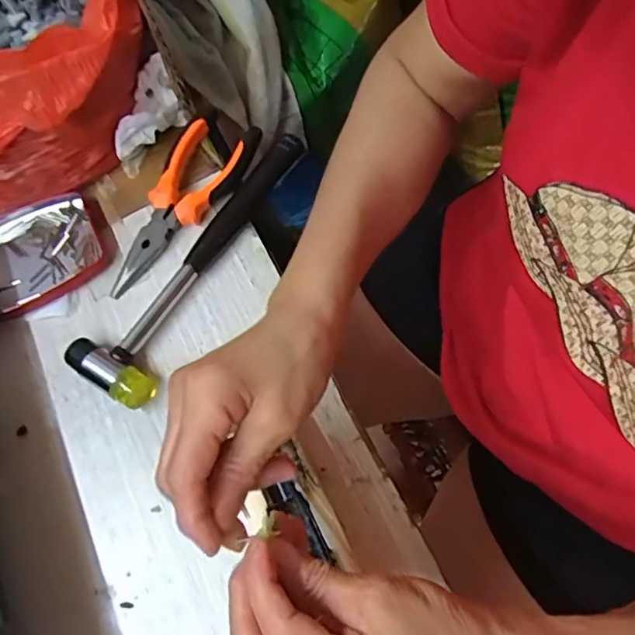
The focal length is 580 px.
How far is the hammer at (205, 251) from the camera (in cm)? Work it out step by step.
Edges: (73, 370), (303, 145)
Real size across the view ≈ 23.1 cm
Size in pixels = √((303 - 73)² + (370 - 145)²) = 322 px
Distance from the camera = focal length × real size / size in pixels = 580 × 23.1 / 322 = 41.6 cm
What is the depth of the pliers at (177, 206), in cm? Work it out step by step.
Edges: (213, 113), (116, 299)
Real size across the view ≈ 15.8 cm
Size in pixels = √((213 - 116)² + (299 - 113)²) = 210 px
Distance from the camera = focal length × real size / size in pixels = 580 × 15.8 / 210 = 43.6 cm
